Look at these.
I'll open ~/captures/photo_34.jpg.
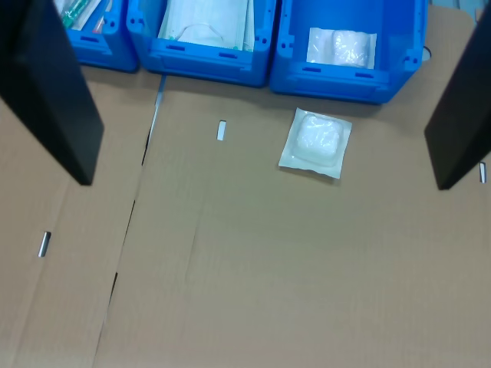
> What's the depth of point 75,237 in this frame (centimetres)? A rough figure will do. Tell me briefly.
Maybe 51 cm.
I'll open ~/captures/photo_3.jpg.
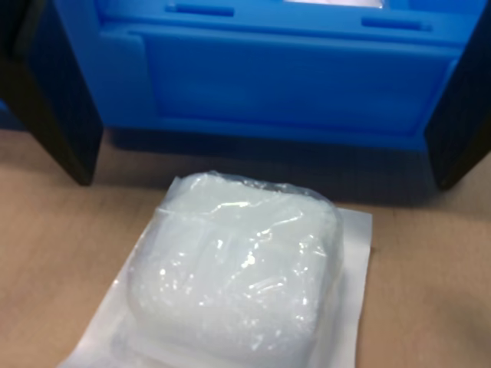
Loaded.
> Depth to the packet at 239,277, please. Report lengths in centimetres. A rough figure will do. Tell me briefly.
It's about 11 cm away.
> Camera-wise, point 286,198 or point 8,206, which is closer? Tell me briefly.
Pretty sure it's point 286,198.
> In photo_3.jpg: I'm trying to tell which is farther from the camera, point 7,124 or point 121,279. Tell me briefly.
Looks like point 7,124.
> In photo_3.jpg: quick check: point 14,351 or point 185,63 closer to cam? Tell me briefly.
It looks like point 14,351 is nearer.
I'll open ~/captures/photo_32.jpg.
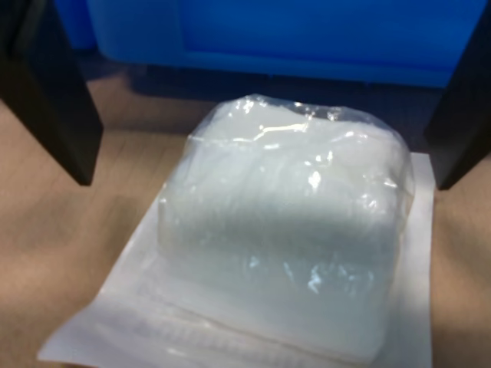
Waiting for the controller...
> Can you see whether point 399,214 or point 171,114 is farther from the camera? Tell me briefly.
It's point 171,114.
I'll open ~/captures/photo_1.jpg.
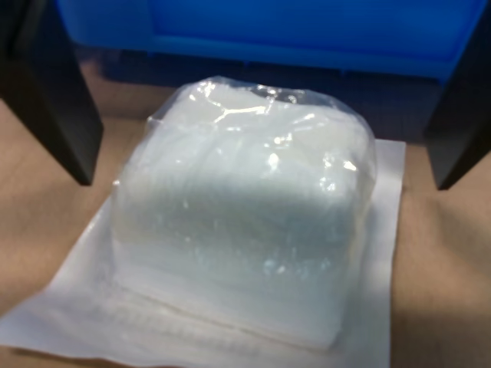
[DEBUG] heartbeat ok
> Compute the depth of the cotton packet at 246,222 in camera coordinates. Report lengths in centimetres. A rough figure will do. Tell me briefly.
Approximately 9 cm.
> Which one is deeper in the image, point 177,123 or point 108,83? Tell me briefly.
That's point 108,83.
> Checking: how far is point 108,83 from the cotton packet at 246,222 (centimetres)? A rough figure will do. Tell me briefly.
Roughly 10 cm.
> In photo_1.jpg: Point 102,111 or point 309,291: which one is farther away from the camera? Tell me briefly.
The more distant is point 102,111.
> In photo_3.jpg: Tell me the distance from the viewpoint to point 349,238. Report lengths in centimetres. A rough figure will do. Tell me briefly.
About 15 cm from the camera.
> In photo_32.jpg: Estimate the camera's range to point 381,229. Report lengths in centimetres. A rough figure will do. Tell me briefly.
Roughly 9 cm.
